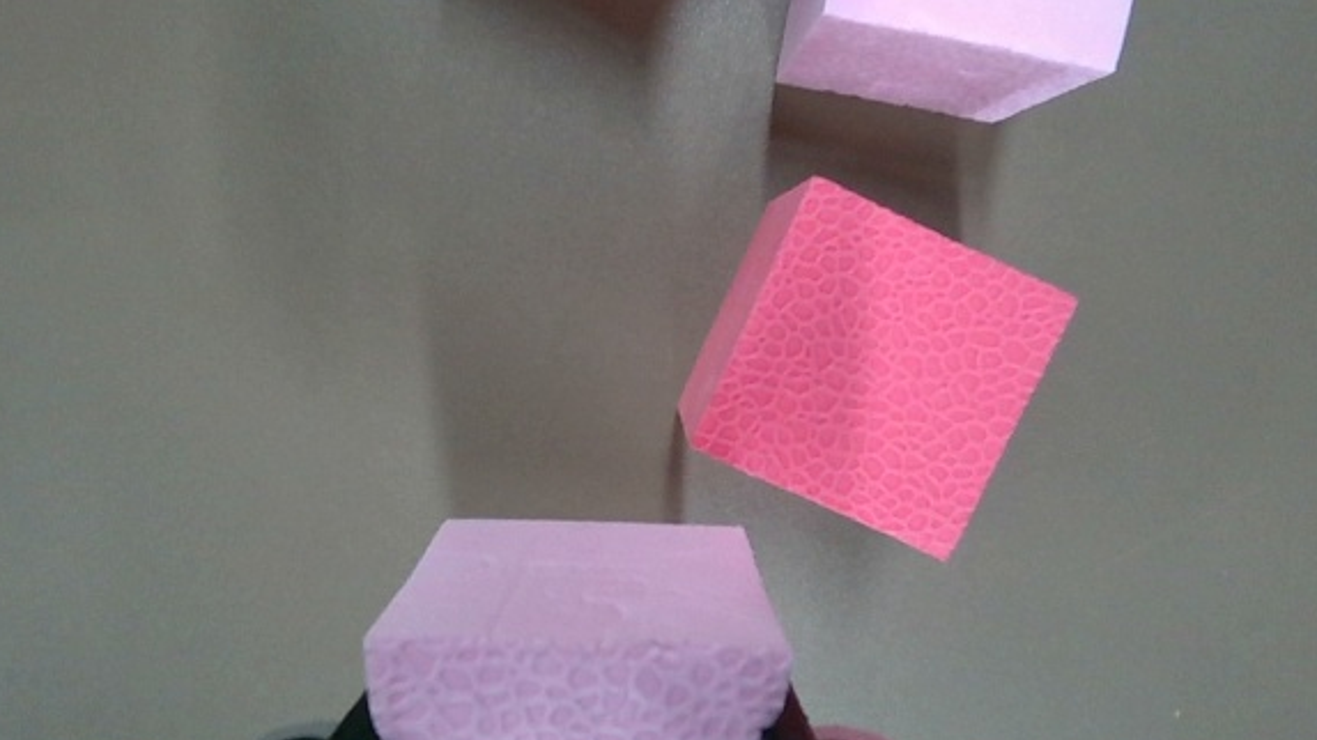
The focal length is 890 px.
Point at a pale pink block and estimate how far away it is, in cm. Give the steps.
Position in the image: (578, 681)
Opposite edges: (375, 719), (771, 719)
Size in the image = 771 − 375 = 396 px
Real size ≈ 5.6 cm
Distance = focal length × real size ÷ size in the image = 890 × 5.6 ÷ 396 = 12.6 cm
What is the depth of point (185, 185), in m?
0.234
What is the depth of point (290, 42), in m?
0.230
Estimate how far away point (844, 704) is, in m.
0.252
